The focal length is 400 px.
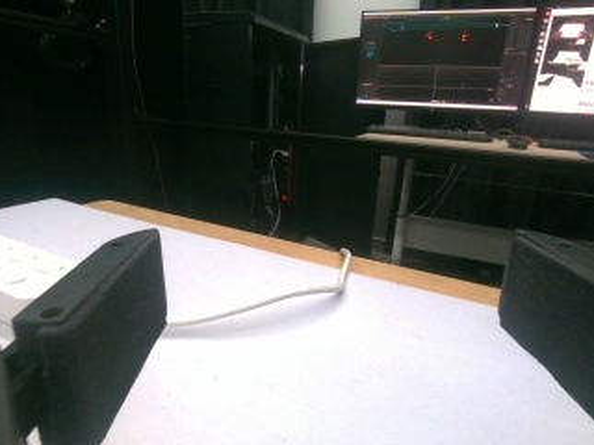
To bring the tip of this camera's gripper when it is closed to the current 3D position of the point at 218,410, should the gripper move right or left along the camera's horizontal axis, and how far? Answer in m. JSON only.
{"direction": "left", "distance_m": 0.056}

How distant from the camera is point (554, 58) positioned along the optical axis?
1.426 meters

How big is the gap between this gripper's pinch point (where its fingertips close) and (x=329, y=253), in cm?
44.4

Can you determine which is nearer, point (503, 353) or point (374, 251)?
point (503, 353)

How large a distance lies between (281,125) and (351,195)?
22.48 inches

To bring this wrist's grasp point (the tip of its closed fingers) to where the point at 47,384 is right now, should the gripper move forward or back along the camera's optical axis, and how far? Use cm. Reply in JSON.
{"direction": "back", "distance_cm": 5.6}

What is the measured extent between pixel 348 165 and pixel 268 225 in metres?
0.540

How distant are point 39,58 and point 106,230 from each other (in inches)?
40.33

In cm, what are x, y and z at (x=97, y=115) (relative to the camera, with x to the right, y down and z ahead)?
(-75.2, -40.2, 149.1)

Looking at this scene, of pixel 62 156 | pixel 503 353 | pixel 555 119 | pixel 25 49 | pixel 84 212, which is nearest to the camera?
pixel 503 353

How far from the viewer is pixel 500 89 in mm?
1516

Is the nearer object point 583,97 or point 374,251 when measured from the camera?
point 583,97

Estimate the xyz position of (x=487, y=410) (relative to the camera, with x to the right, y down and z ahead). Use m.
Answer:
(0.127, 0.126, 0.270)

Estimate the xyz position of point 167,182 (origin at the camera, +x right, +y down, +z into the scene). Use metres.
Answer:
(-0.552, -0.170, 1.708)

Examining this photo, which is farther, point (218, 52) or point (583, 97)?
point (218, 52)

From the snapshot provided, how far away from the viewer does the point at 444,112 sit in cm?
161.8

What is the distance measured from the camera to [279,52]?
6.736ft

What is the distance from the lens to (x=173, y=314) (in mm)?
359

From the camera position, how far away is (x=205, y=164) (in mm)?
1698

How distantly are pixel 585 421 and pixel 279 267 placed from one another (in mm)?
303

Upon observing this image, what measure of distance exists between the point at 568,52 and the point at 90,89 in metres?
1.690

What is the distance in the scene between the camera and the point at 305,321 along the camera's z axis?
362 millimetres

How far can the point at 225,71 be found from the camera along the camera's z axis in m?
1.686

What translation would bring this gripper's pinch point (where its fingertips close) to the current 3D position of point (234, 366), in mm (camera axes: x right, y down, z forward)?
(-52, 99, 185)

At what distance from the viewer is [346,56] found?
2039mm

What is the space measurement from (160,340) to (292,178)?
2.004 m

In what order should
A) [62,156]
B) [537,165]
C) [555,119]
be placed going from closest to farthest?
[537,165]
[62,156]
[555,119]
